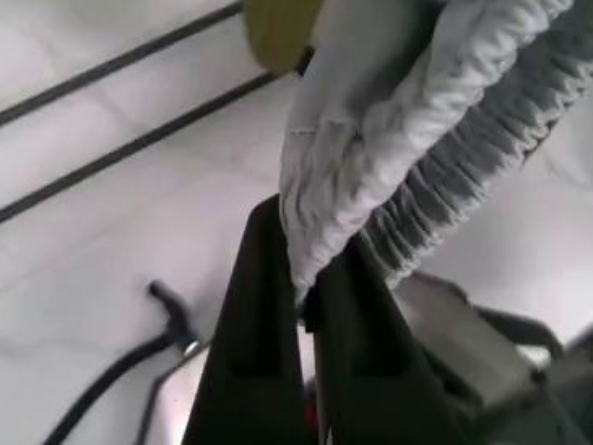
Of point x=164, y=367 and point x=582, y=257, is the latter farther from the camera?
Yep
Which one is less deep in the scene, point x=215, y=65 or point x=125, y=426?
point x=125, y=426
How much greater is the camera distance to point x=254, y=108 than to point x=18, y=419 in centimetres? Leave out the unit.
20.5
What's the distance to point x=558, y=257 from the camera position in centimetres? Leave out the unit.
95.9
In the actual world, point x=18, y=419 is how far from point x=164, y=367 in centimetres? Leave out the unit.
21.2
